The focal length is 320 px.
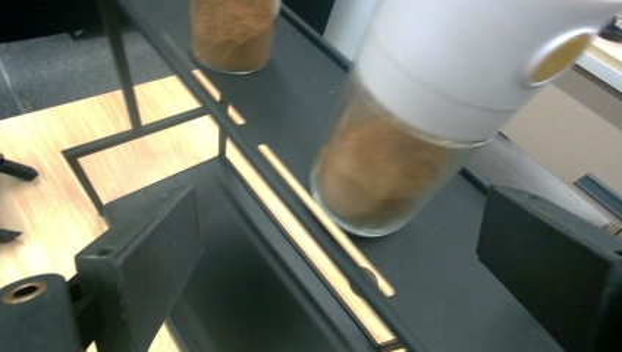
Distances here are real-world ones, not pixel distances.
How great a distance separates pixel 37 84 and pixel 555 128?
2016 mm

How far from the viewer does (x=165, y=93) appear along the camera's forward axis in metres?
0.572

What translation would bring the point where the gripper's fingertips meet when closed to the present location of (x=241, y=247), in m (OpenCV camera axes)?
(-0.091, 0.079, 0.269)

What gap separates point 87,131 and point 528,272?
61.7 cm

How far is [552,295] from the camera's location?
0.071m

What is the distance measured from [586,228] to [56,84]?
1.768m

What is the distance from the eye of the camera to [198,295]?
0.339 metres

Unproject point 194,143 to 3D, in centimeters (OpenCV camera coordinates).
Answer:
(-19.9, -5.6, 54.7)

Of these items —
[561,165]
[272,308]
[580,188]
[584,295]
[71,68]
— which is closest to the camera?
[584,295]

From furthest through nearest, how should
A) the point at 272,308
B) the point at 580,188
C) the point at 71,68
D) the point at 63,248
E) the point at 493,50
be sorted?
the point at 71,68, the point at 580,188, the point at 63,248, the point at 272,308, the point at 493,50

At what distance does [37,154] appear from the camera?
0.475 m

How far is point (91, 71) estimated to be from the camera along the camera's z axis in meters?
1.412

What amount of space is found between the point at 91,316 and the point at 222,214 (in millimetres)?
348

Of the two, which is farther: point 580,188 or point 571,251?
point 580,188

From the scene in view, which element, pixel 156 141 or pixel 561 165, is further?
pixel 561 165

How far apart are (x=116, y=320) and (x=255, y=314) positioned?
304mm

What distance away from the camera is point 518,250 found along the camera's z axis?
0.264 ft

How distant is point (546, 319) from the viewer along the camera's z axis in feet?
0.238

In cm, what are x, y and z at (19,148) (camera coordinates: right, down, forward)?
(-43.4, -4.0, 47.3)

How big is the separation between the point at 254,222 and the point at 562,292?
1.177 feet

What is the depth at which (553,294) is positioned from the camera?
0.070 m

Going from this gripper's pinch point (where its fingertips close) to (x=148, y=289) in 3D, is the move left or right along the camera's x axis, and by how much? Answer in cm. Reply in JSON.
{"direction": "left", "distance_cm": 4.4}

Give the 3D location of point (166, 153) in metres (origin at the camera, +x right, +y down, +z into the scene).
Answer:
(-0.236, -0.037, 0.522)

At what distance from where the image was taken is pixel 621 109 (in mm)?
928

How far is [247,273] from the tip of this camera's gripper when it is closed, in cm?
28.4

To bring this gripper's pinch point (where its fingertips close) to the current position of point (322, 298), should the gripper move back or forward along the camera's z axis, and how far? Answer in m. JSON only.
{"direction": "forward", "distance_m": 0.252}

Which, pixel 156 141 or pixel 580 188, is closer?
pixel 156 141
